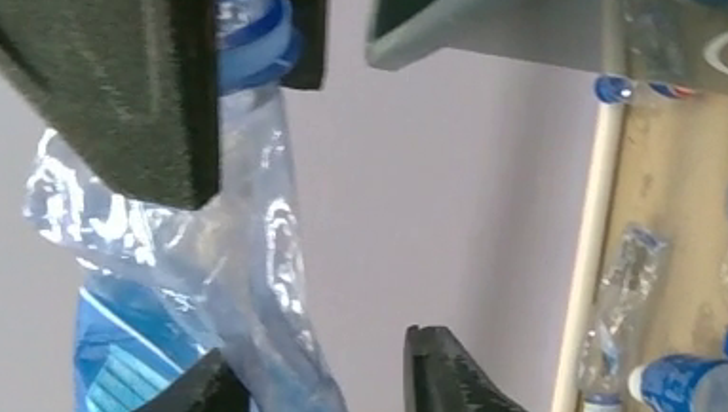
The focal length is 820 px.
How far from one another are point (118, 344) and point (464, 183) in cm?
65.6

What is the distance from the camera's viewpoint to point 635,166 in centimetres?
78.0

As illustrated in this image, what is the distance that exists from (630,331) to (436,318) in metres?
0.185

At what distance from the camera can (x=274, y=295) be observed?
13.7 centimetres

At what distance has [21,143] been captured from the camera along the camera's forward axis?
70.3cm

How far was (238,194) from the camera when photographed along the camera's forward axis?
133 millimetres

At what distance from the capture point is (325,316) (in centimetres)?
78.2

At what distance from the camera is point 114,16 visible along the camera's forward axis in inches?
3.03

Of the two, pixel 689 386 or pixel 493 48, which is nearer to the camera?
pixel 493 48

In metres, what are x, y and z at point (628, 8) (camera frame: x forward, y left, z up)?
(0.243, -0.079, 0.059)

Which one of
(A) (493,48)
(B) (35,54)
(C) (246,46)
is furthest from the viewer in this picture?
(A) (493,48)

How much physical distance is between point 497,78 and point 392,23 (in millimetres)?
453

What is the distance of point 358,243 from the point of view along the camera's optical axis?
786 mm

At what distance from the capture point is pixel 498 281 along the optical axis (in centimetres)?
81.5

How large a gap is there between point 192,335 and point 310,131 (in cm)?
62.9

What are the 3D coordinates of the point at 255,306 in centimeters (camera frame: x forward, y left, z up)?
(13.6, 1.8, -1.7)

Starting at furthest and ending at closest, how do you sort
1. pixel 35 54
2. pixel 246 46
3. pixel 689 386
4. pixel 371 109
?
pixel 371 109 > pixel 689 386 > pixel 246 46 > pixel 35 54

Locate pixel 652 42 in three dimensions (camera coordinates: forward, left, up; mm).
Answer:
(283, -101, 57)

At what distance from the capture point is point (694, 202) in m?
0.684

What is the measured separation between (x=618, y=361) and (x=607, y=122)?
242 millimetres

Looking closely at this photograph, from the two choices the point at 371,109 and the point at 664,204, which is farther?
the point at 371,109

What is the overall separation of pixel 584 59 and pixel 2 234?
55.1 centimetres

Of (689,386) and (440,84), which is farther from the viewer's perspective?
(440,84)
